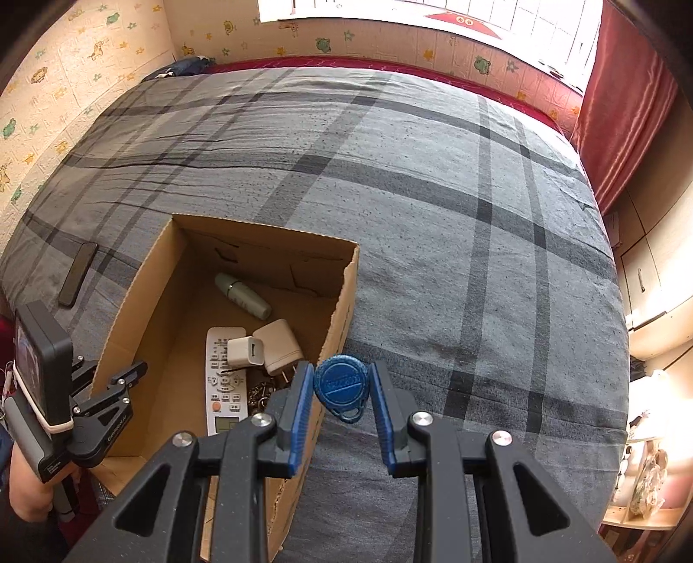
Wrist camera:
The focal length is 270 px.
Query: the depth at pixel [380, 134], in m? Roughly is fine.
Result: ~0.47 m
Query: Pixel [447, 243] vs pixel [445, 104]: is the first one farther from the camera?
Result: No
Query: depth of pixel [304, 326]
In m, please. Roughly is fine.
Result: ~0.31 m
Query: camera to pixel [419, 85] distance pls
In m, please. Roughly is fine.
Result: ~0.56 m
Query: What's the camera depth reading for pixel [459, 444], in m? Roughly is fine.
Result: ~0.07 m
Query: Does pixel [439, 312] sit beyond the 0.7 m mark from the camera?
Result: No
Query: In three-dimensional space, how far apart are pixel [447, 243] and pixel [445, 104], in m? Roughly is fine.
Result: ~0.49 m
